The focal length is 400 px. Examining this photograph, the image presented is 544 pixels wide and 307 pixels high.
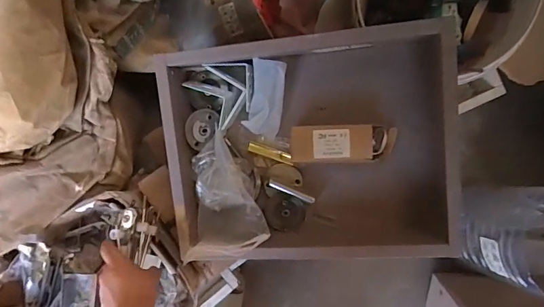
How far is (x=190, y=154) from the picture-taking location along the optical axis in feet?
1.974

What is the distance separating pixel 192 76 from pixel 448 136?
1.203 feet

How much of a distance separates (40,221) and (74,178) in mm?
87

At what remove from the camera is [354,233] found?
0.602 m

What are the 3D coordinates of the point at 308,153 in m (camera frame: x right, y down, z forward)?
(0.051, 0.000, 0.565)

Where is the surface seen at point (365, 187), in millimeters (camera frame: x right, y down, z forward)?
(138, 50, 594)

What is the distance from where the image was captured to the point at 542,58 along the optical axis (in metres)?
1.018

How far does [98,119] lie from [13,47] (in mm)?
207

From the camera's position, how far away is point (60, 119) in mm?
595

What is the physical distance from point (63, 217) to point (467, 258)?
33.74 inches

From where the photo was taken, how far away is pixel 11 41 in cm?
46.3

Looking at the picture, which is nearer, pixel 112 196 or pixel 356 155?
pixel 356 155

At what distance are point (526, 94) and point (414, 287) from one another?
57.4cm

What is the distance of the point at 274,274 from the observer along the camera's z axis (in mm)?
1072

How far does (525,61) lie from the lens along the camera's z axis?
1.022 m

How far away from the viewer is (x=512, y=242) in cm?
79.0

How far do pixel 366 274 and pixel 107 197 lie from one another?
731 millimetres

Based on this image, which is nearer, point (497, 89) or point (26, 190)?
point (26, 190)

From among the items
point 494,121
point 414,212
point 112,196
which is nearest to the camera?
point 414,212

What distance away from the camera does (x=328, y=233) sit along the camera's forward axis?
61.8 centimetres

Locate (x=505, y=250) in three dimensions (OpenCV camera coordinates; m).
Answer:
(0.464, 0.193, 0.804)

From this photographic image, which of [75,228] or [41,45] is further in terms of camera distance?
[75,228]

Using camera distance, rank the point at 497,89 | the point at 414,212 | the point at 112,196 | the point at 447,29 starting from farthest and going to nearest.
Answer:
the point at 497,89 → the point at 112,196 → the point at 414,212 → the point at 447,29
